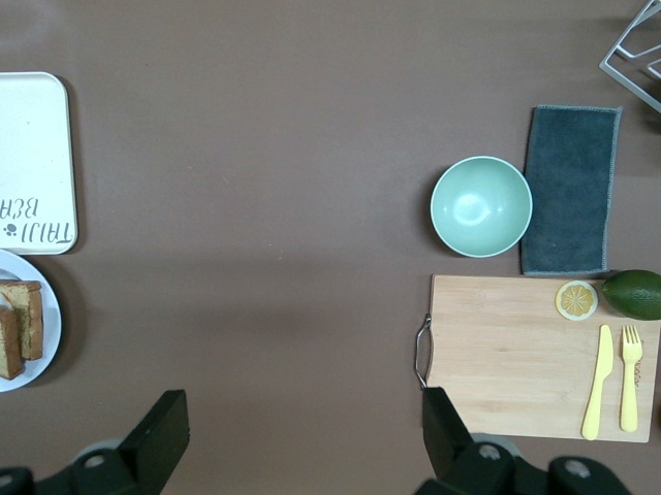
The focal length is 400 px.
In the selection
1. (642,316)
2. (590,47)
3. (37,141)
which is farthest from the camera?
(37,141)

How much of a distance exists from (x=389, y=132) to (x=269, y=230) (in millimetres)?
226

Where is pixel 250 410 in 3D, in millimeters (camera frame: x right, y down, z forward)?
(-128, 251, 616)

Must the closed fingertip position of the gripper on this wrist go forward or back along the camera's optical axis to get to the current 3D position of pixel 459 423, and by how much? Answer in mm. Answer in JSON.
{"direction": "back", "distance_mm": 44}

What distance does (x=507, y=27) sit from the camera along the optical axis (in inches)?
21.91

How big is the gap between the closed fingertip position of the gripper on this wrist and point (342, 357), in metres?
0.453

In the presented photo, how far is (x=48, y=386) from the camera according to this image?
0.627 metres

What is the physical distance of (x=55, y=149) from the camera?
591 millimetres

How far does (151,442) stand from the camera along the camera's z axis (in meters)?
0.119

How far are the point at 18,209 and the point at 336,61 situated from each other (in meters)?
0.528

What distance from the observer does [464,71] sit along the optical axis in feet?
1.849

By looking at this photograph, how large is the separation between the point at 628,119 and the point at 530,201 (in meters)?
0.206

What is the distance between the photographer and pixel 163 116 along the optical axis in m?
0.584

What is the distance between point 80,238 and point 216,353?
10.70 inches

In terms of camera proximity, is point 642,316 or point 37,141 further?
point 37,141

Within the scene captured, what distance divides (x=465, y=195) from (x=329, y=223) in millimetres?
197

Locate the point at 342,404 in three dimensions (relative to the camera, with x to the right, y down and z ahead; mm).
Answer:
(14, 238, 610)

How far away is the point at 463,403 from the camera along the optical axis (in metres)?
0.590

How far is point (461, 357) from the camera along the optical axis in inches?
23.01

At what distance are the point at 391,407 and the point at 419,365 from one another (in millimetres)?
79

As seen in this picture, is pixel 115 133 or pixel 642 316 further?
pixel 115 133

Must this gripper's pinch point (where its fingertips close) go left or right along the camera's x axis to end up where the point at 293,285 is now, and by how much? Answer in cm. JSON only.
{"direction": "left", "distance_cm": 4.8}

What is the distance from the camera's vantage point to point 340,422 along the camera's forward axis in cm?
61.2

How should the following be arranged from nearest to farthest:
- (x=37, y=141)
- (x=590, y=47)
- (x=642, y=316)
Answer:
(x=642, y=316), (x=590, y=47), (x=37, y=141)

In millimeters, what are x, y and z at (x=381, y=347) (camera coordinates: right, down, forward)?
(73, 147, 600)

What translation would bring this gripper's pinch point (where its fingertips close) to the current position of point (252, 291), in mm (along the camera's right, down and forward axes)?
(-110, 4, 437)

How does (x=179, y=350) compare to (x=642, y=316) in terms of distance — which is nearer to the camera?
(x=642, y=316)
